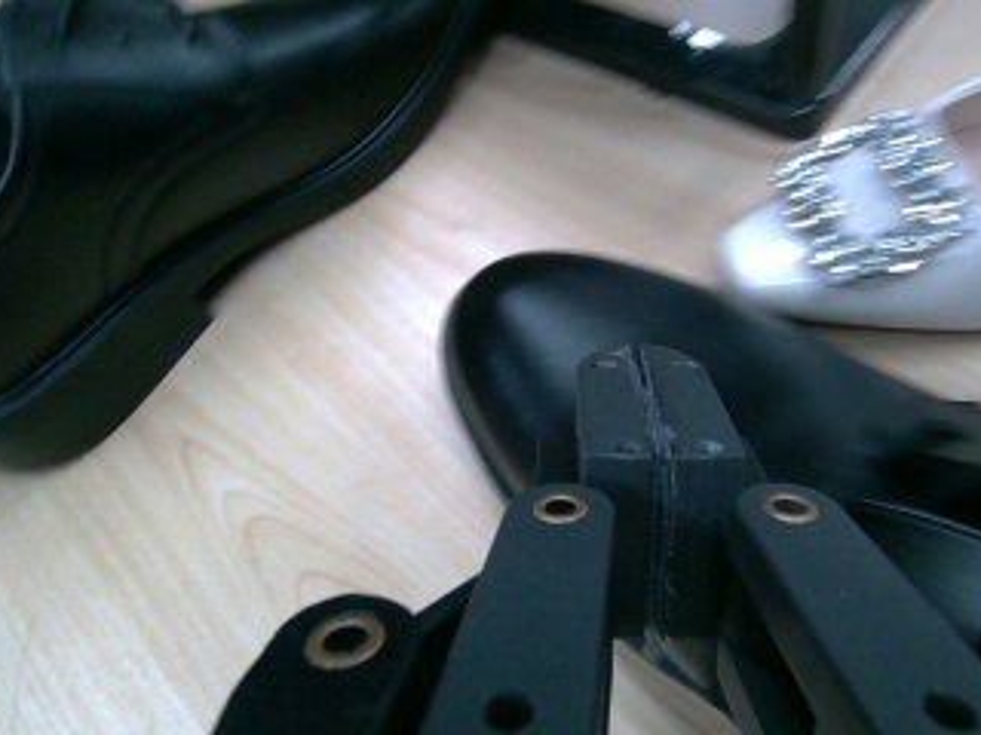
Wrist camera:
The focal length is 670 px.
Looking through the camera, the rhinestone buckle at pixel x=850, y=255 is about 19 centimetres away.
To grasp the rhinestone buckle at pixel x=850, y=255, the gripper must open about 4 centimetres.
